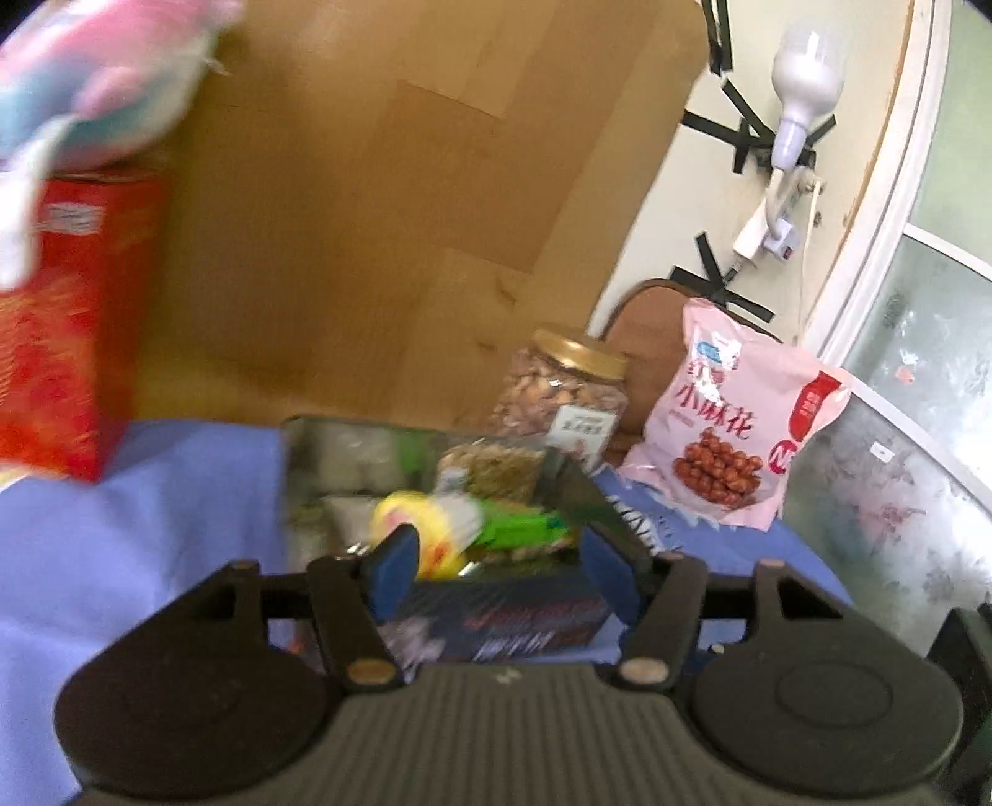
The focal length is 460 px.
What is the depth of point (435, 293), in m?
0.39
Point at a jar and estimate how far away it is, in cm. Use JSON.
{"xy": [563, 393], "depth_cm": 38.8}
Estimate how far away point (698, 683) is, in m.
0.05
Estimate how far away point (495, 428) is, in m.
0.45
